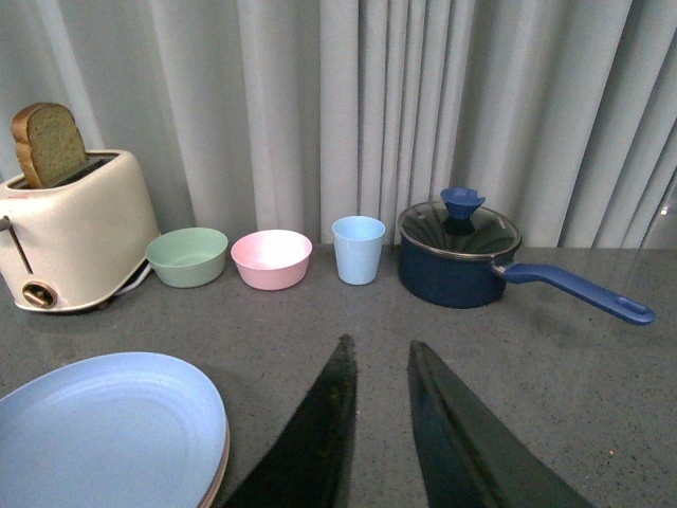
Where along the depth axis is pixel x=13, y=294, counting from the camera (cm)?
53.0
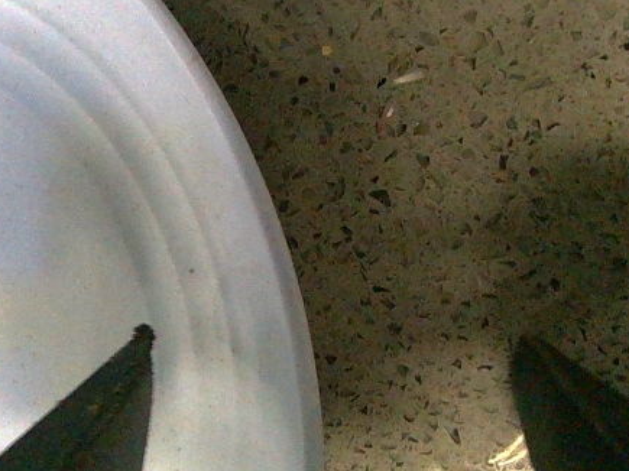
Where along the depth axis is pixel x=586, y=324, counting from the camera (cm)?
10.2
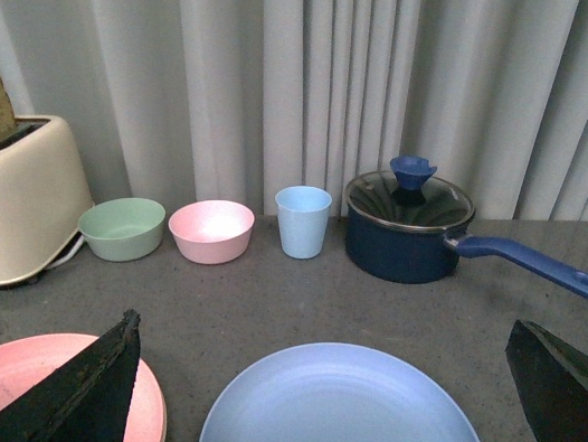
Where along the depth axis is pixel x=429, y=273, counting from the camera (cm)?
56.9
